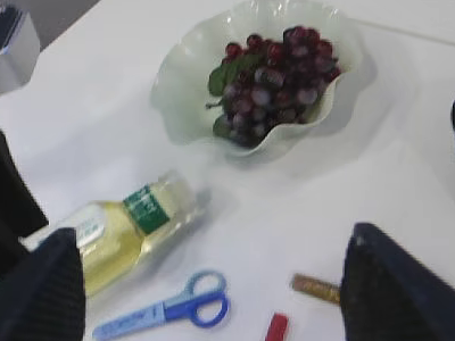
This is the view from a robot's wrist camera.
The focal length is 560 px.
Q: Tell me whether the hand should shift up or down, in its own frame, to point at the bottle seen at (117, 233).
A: down
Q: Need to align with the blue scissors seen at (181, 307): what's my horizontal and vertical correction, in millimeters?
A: left by 20, down by 264
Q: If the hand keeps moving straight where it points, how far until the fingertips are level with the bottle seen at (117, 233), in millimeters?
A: 328
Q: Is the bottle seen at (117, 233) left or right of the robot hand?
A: left
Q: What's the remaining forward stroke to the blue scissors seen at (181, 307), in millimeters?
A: 268
